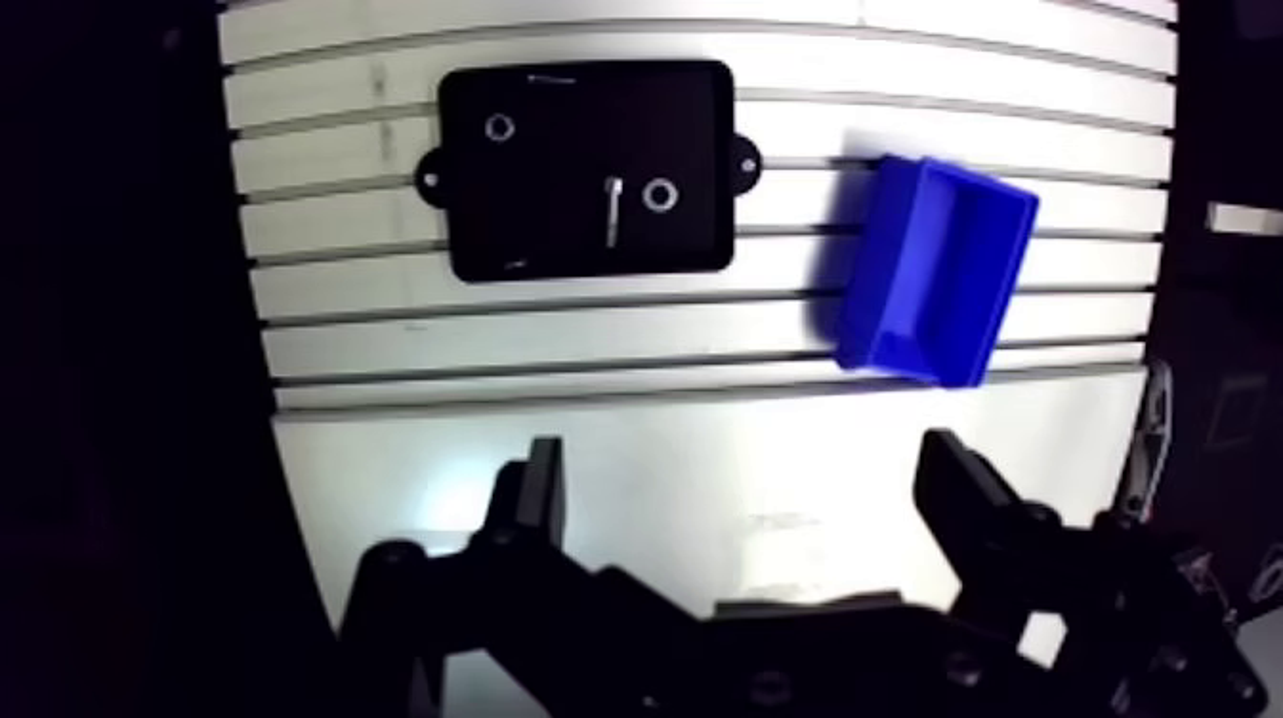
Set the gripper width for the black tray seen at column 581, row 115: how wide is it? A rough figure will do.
0.15 metres
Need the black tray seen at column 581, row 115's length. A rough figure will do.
0.24 metres
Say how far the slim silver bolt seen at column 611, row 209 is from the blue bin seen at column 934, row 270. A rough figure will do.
0.26 metres
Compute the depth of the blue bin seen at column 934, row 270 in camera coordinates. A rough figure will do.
0.54 metres
